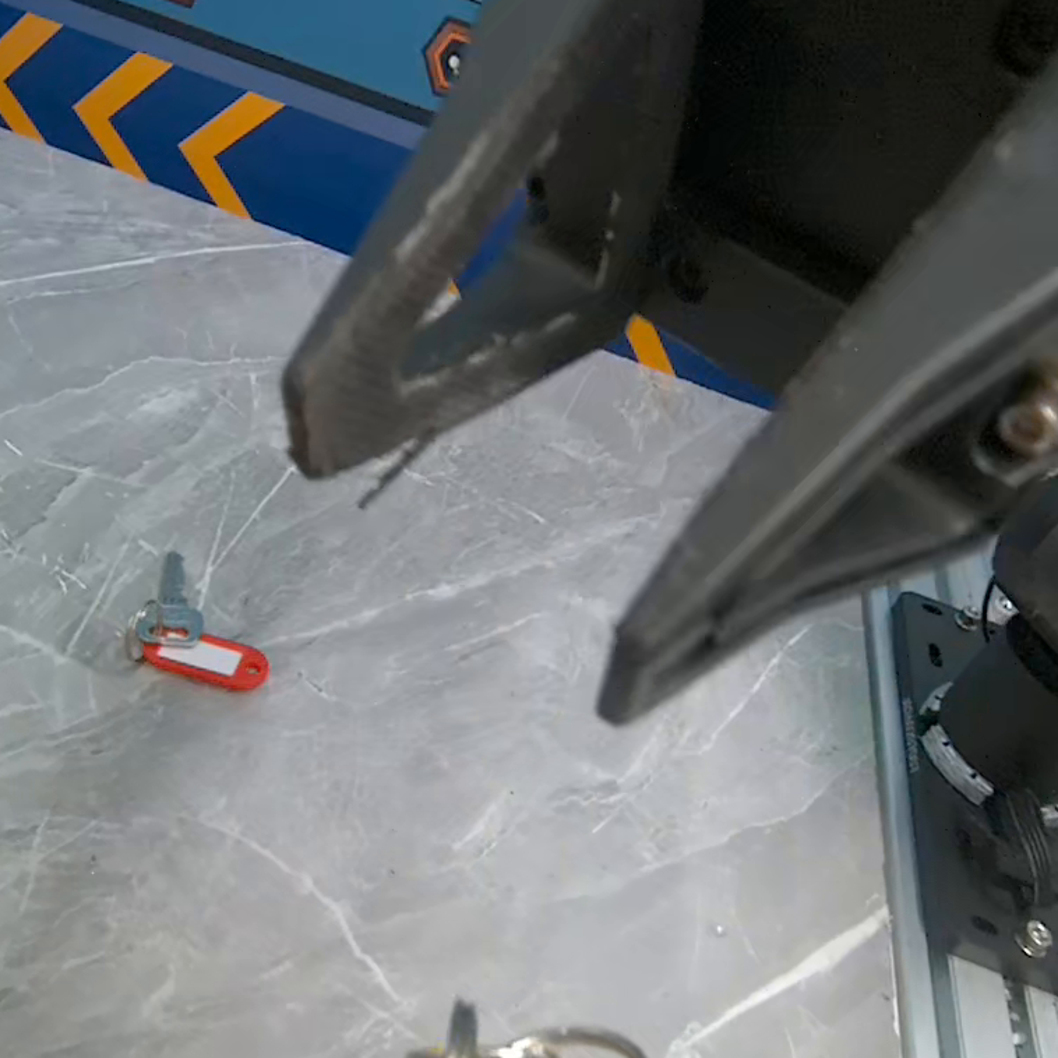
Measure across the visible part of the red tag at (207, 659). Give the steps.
True span ≈ 4.6 cm
Opposite edges: (148, 645), (267, 675)
Span in pixels = √((267 − 148)² + (675 − 645)²) = 123 px
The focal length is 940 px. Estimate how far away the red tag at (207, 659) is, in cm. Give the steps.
Distance = focal length × true span ÷ span in pixels = 940 × 4.6 ÷ 123 = 35.2 cm
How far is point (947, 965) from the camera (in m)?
0.351
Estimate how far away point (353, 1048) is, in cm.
28.1
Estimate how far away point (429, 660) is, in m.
0.394
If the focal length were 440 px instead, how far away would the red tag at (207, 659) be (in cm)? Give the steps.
Distance = focal length × true span ÷ span in pixels = 440 × 4.6 ÷ 123 = 16.5 cm
